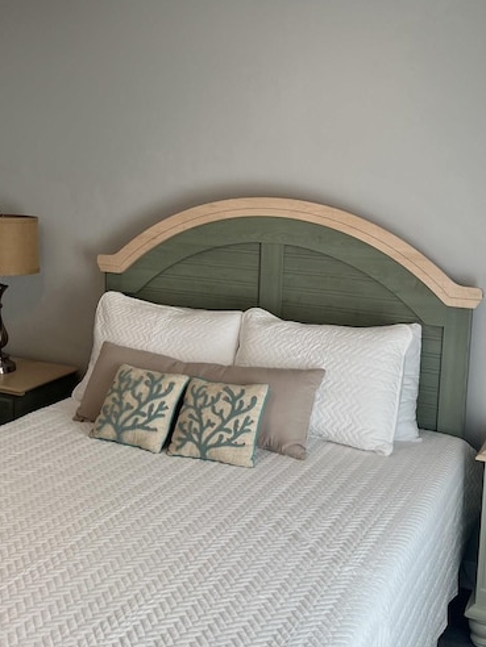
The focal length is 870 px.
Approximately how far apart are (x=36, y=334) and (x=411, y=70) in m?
2.05

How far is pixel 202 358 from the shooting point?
10.5 feet

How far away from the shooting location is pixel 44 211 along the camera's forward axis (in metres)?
3.89

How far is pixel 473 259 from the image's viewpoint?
312cm

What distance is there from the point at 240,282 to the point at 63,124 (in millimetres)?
1104

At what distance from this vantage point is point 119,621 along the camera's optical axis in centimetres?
192

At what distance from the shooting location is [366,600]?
80.2 inches

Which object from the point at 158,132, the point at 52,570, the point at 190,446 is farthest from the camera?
the point at 158,132

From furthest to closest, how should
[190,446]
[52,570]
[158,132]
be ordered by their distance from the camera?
[158,132] → [190,446] → [52,570]

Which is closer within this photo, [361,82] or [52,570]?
[52,570]

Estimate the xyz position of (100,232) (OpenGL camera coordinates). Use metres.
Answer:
(-0.62, 0.40, -3.77)

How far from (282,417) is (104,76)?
1715 millimetres

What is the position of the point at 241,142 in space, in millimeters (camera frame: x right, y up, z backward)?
(-5, 723, -3438)

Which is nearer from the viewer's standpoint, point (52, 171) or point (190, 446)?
point (190, 446)

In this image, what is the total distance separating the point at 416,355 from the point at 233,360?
655mm

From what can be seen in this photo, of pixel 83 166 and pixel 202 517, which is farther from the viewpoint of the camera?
pixel 83 166

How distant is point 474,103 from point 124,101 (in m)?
1.45

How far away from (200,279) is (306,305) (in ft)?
1.51

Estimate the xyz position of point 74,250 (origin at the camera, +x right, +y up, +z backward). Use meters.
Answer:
(-0.75, 0.33, -3.85)

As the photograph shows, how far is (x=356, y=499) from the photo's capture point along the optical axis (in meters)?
2.55

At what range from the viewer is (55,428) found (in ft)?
10.2

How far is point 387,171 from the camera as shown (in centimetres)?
320

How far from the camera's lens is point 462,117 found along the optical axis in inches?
120
